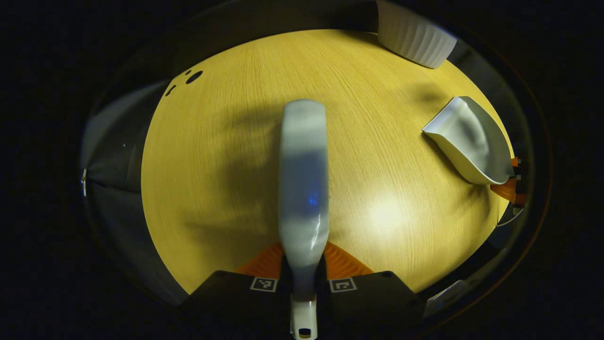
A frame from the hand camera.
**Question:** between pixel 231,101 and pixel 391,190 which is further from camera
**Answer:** pixel 231,101

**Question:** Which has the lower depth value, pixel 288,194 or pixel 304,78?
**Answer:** pixel 288,194

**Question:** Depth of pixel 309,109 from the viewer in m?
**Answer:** 0.111

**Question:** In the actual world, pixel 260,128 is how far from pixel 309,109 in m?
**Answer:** 0.073

